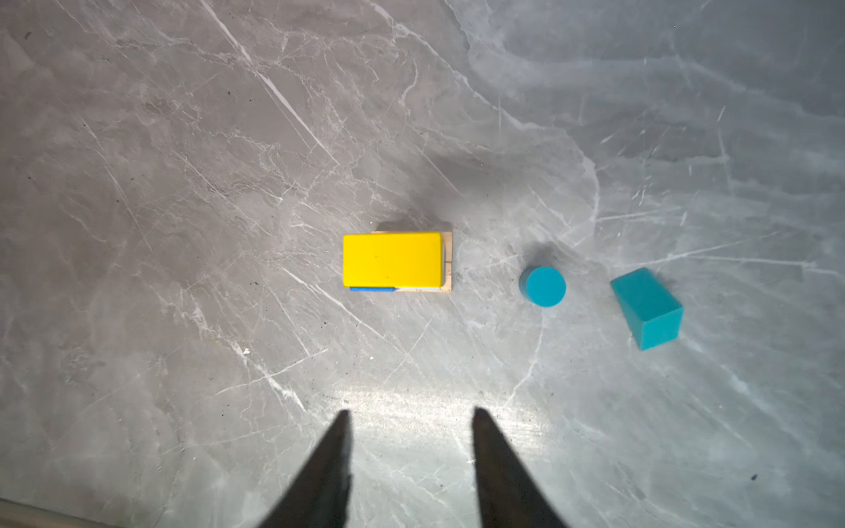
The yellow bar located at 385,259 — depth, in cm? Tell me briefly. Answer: Around 17.7 cm.
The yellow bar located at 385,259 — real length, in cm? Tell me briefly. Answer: 6.1 cm, roughly.
